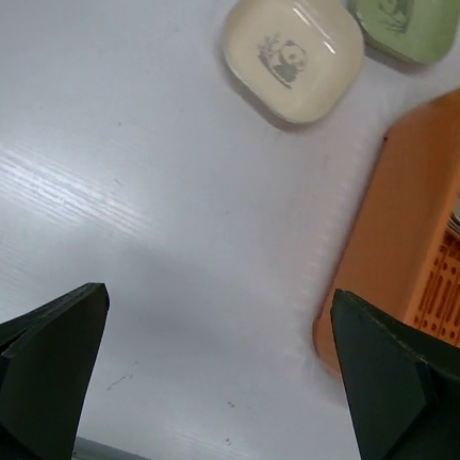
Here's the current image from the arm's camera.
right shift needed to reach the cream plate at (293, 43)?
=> yep
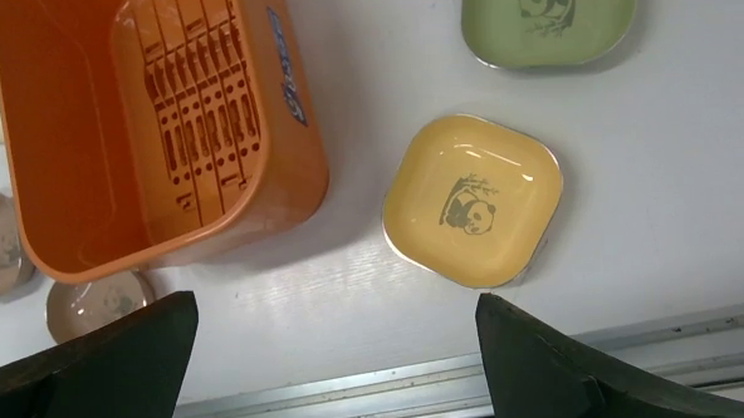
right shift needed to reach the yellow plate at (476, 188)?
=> yep
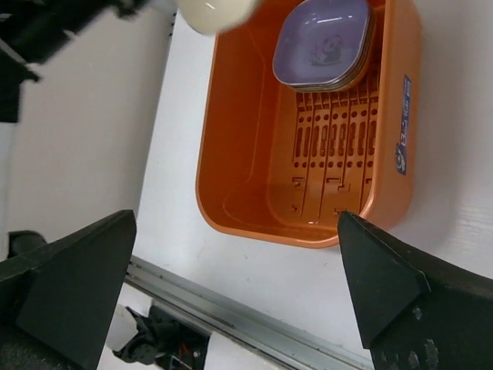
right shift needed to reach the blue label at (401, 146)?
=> yep
